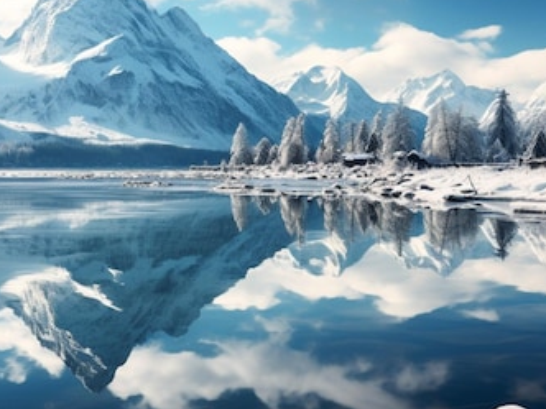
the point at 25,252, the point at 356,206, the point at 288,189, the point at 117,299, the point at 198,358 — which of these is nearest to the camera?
the point at 198,358

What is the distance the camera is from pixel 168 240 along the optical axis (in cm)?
3072

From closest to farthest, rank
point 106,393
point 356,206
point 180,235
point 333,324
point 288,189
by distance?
point 106,393
point 333,324
point 180,235
point 356,206
point 288,189

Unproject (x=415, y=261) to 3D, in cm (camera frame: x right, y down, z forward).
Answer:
(540, 218, 2371)

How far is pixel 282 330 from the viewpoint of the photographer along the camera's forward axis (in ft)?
46.9

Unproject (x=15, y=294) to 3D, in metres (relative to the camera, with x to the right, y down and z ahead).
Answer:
(-7.75, 2.73, 17.50)

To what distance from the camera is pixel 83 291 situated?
60.6ft

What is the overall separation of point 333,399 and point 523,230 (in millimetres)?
24463

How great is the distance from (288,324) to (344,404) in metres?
5.10

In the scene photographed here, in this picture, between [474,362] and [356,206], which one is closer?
[474,362]

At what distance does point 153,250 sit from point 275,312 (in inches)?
500

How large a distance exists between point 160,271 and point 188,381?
11627 mm

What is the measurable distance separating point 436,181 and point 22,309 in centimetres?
5724

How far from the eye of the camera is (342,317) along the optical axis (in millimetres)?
15552

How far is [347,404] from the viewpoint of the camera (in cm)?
989

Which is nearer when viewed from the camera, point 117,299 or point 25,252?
point 117,299

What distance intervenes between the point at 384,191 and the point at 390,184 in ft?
30.2

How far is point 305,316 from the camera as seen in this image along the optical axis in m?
15.7

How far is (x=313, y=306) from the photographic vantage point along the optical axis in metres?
16.8

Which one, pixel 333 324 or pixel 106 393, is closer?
pixel 106 393

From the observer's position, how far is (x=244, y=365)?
11.8 meters

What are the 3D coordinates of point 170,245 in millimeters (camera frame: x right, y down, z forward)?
(-5058, 2006, 29038)

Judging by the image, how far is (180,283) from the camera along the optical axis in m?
20.2
